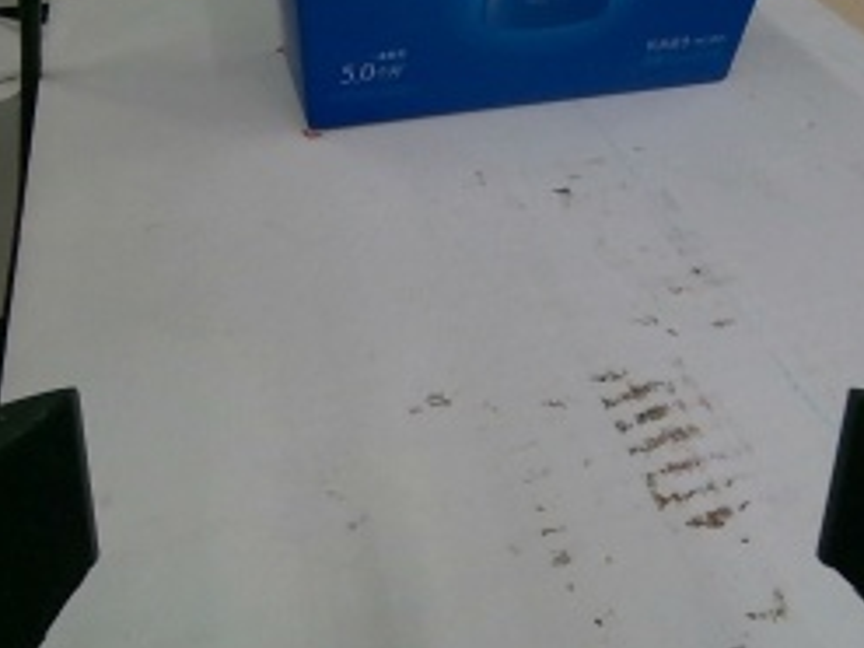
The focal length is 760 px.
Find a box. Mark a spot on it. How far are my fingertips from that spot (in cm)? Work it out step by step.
Where the fingertips would meet: at (447, 414), depth ≈ 11.2 cm
Box: at (428, 29), depth ≈ 37.6 cm
Ahead = object depth - fingertip depth = 37.6 - 11.2 = 26.4 cm
Right of the fingertips ≈ 1.2 cm
Down from the fingertips ≈ -17.5 cm
Total distance = √(ahead² + right² + down²) = √(26.4² + 1.2² + (-17.5)²) = 31.7 cm
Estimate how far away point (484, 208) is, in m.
0.364
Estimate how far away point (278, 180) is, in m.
0.380
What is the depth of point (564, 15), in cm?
38.5
